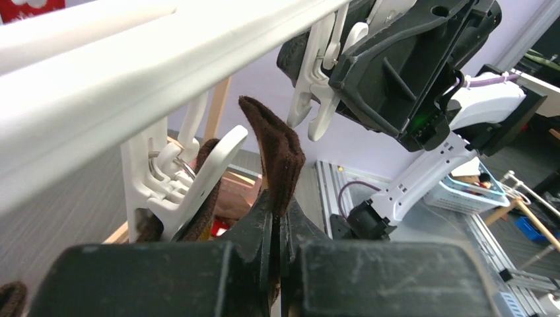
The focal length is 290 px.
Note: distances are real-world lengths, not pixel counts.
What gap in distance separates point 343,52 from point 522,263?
2741 millimetres

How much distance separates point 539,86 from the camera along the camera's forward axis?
402 millimetres

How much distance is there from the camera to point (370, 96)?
0.14m

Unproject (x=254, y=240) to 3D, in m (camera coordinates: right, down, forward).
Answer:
(-0.007, 0.022, 0.079)

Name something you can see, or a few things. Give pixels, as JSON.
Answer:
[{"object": "hanger bar", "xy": [132, 66]}, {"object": "white clip", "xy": [175, 177]}]

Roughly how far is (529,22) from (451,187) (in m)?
0.44

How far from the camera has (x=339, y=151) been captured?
861mm

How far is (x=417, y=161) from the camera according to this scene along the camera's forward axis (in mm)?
515

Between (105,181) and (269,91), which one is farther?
(269,91)

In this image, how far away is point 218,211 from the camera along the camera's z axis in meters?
0.50

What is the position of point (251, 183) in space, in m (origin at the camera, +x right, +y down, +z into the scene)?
(-0.061, 0.050, 0.624)

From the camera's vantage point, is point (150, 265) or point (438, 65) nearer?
point (150, 265)

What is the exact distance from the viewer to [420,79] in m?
0.16

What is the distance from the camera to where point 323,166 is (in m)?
0.87

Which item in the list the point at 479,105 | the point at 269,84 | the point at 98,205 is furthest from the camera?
the point at 269,84

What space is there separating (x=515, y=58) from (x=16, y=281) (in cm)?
104.8

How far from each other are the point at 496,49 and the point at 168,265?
2.839 ft

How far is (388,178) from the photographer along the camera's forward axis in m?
0.93
